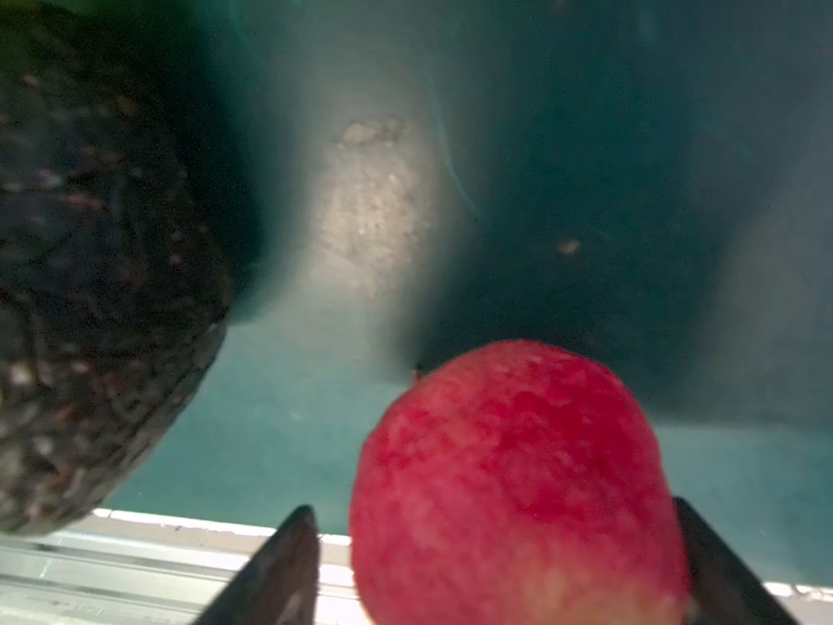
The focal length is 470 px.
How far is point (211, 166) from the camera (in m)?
0.094
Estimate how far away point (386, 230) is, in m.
0.095
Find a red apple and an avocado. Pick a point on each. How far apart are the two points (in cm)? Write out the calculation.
Red apple: at (520, 556), depth ≈ 6.4 cm
Avocado: at (19, 274), depth ≈ 6.0 cm
Difference in the image plane ≈ 7.4 cm
Depth difference = 6.4 - 6.0 = 0.4 cm
Total distance = sqrt(difference in the image plane^2 + depth difference^2) = sqrt(7.4^2 + 0.4^2) = 7.4 cm
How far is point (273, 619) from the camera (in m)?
0.082
